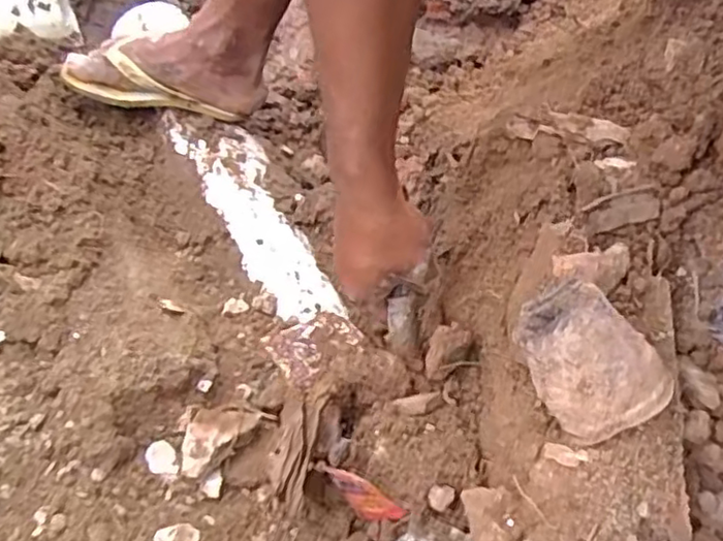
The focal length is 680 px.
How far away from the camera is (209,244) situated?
743 mm

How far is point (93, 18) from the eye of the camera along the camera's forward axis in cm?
100.9

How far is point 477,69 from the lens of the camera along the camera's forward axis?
32.02 inches

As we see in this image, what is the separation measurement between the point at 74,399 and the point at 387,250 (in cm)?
25.4

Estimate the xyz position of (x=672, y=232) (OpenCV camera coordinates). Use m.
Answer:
(0.228, -0.028, 0.497)

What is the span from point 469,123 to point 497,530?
430 mm

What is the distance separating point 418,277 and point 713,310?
207mm

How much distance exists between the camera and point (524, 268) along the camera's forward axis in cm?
49.8

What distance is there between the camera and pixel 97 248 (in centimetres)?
63.3

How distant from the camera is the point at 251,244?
732mm

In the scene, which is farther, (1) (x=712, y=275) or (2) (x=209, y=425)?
(2) (x=209, y=425)

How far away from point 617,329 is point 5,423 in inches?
16.47

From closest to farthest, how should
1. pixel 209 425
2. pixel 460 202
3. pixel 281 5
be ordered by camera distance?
pixel 209 425 → pixel 460 202 → pixel 281 5

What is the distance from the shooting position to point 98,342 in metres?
0.553

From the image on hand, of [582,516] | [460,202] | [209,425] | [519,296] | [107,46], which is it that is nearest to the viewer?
[582,516]

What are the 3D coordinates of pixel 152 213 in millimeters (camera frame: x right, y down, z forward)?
(-230, -64, 752)

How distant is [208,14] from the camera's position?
0.725 meters

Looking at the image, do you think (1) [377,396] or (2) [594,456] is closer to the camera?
(2) [594,456]

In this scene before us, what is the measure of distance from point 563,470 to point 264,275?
1.268 ft

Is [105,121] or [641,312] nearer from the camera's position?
[641,312]

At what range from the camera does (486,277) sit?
540 mm

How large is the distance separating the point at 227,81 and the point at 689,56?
0.484m

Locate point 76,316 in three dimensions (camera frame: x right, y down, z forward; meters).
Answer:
(-0.232, 0.037, 0.562)
